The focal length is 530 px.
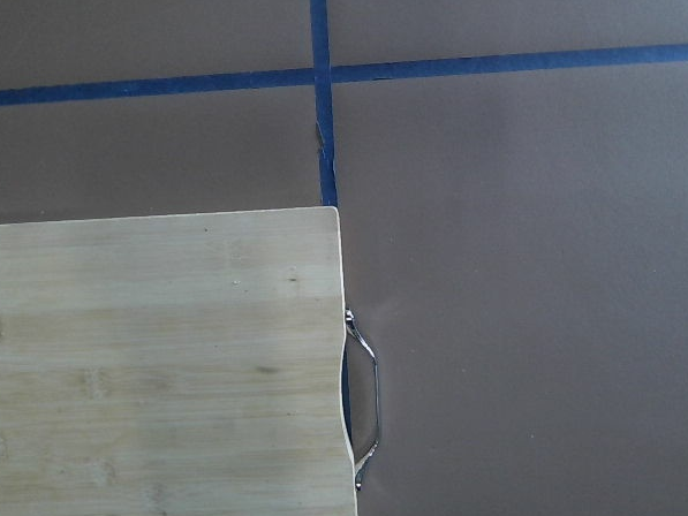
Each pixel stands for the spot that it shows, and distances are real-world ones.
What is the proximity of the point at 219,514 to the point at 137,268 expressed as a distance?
6.39 inches

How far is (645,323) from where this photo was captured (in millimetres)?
334

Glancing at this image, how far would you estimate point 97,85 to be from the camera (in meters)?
0.332

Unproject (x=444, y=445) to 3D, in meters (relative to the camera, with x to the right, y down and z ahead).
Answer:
(0.064, 0.120, 0.343)

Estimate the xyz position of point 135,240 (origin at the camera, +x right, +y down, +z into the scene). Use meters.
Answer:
(-0.126, -0.011, 0.325)

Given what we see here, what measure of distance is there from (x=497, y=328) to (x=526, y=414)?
58mm

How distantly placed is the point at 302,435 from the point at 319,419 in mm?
15

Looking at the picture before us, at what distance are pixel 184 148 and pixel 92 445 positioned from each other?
19.4cm

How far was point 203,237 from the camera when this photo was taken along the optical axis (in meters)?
0.324

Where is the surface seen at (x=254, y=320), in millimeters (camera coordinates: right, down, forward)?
(-55, 38, 326)

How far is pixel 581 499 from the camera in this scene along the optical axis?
0.343 m

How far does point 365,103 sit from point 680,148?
0.643ft

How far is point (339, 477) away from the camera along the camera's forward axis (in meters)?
0.335

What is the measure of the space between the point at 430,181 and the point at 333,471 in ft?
0.628

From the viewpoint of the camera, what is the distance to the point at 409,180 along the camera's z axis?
33.1 centimetres

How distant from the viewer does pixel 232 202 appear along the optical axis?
0.335 metres

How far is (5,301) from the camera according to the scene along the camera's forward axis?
12.98 inches

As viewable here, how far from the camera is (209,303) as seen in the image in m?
0.326
